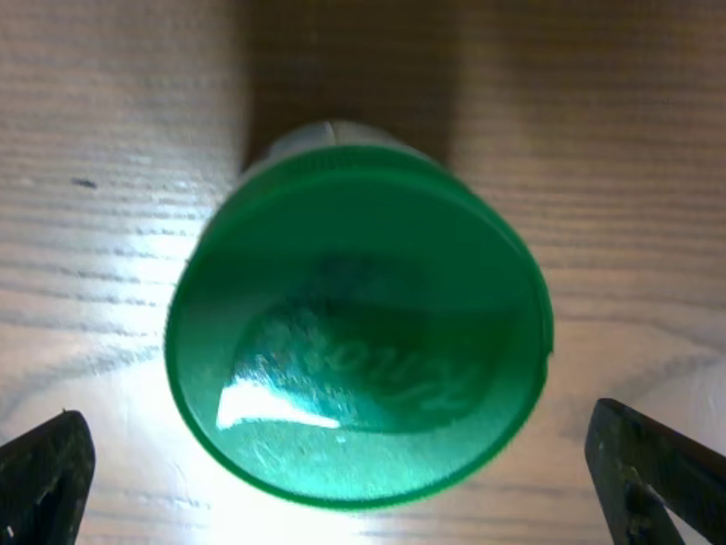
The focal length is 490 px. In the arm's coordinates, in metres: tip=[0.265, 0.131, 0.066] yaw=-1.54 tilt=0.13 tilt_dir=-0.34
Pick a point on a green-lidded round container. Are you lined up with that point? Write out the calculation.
Green-lidded round container: pixel (357, 364)
Spot straight below the gripper: (320, 302)
Error right in the image ≈ 0.005 m
Error up in the image ≈ 0.021 m, ignoring height (the point only appears below the landing spot because of the viewpoint)
Image right, in the arm's axes = (cos(yaw), sin(yaw)) = (cos(-1.54), sin(-1.54)) = (0.031, -1.000)
Image up, in the arm's axes = (-sin(yaw), cos(yaw)) = (1.000, 0.031)
Move = error right × image right + error up × image up = 0.005 × (0.031, -1.000) + 0.021 × (1.000, 0.031) = (0.021, -0.004) m
New position = tip + move = (0.265, 0.131) + (0.021, -0.004) = (0.286, 0.127) m
Distance to move = √(0.021² + (-0.004)²) = 0.021 m
Lined up (within 0.02 m)? 0.021 ≥ 0.02, so no
